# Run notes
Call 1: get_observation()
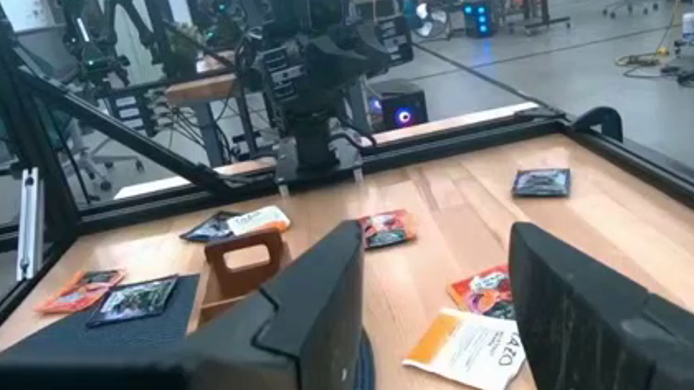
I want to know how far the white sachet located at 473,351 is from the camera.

~1.3 ft.

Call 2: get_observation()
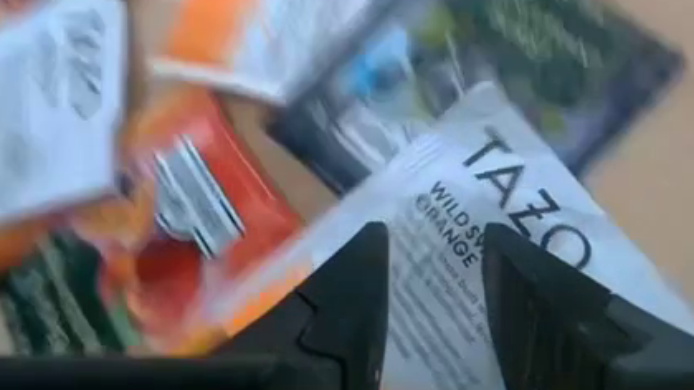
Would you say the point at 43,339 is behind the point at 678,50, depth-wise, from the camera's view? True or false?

True.

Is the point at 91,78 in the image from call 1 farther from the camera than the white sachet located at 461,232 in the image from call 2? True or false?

True.

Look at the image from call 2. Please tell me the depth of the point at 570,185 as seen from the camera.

~0.4 ft.

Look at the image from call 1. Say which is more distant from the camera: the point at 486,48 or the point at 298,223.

The point at 486,48.

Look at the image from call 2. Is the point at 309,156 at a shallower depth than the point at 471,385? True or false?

False.

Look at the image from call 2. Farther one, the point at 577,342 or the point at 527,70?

The point at 527,70.

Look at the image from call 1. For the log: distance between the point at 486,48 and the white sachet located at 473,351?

~14.8 ft.

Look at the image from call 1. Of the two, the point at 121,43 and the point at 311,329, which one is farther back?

The point at 121,43.

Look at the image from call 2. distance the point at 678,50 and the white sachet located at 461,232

~0.2 ft.

